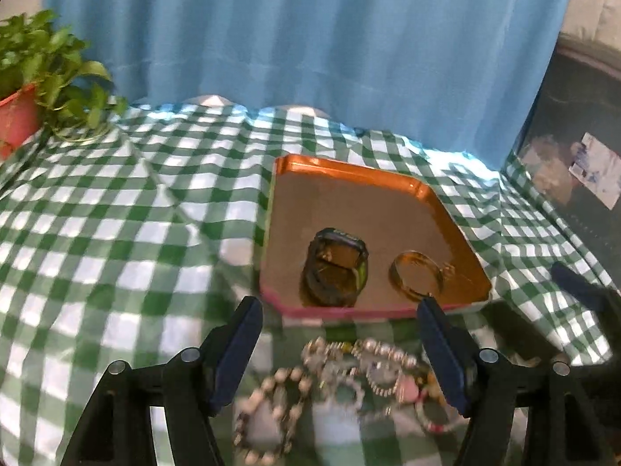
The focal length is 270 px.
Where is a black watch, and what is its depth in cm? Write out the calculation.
Pixel: (335, 271)
Edge pixels: (328, 305), (344, 232)
Apparent size = sqrt((344 - 328)^2 + (305 - 232)^2) = 75 px
Physical size: about 6.8 cm
Distance = focal length * physical size / apparent size = 270 * 6.8 / 75 = 24.5 cm
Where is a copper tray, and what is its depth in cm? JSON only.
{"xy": [394, 213], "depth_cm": 37.5}
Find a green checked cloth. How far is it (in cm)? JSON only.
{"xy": [124, 244], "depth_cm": 21.1}
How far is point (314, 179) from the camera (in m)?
0.389
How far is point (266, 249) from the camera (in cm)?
26.0
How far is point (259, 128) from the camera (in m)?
0.480
